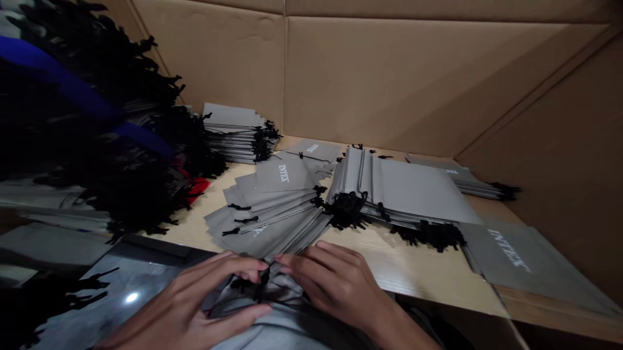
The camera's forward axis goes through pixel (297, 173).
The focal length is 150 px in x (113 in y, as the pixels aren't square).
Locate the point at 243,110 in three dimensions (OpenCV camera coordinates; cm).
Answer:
(-19.9, -31.0, 56.6)

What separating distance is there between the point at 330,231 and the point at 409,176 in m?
0.226

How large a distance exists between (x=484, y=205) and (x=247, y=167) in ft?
2.136

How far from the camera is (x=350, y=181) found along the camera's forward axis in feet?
0.899

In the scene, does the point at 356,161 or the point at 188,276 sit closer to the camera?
the point at 188,276

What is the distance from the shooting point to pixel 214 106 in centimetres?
53.5

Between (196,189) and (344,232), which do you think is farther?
(196,189)

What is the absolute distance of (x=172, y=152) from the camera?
0.988 ft

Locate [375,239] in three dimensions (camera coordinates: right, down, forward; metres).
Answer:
(0.158, 0.177, 0.309)

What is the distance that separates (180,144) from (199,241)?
0.839 feet

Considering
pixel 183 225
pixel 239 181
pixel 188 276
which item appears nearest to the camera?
pixel 188 276

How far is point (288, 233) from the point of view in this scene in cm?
27.0

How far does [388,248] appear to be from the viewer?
0.967ft

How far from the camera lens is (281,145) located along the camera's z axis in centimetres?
59.9

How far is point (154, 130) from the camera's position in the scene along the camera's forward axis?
260mm

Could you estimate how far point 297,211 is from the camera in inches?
13.13

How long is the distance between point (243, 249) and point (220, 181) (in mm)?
239

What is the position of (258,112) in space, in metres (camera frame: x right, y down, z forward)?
(-0.159, -0.338, 0.635)

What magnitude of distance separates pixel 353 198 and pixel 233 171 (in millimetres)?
355

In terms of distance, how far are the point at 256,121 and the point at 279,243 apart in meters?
0.525

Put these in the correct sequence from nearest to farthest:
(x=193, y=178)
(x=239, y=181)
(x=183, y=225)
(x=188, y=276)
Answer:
(x=188, y=276), (x=183, y=225), (x=193, y=178), (x=239, y=181)

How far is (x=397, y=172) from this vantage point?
332mm

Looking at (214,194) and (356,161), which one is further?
(214,194)
